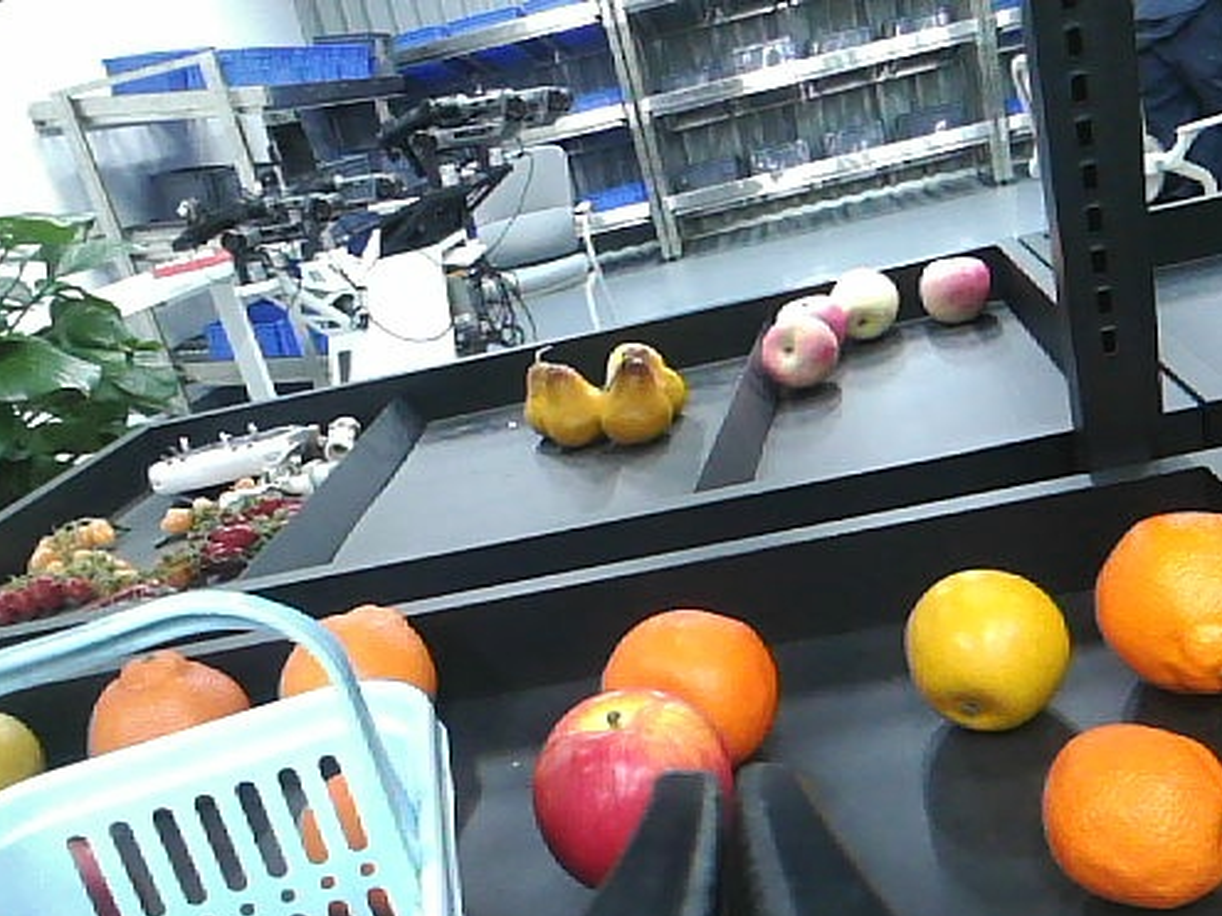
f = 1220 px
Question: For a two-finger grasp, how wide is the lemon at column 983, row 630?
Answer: 8.5 cm

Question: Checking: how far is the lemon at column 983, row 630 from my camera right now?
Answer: 61.7 cm

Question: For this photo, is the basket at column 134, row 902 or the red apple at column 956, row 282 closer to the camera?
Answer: the basket

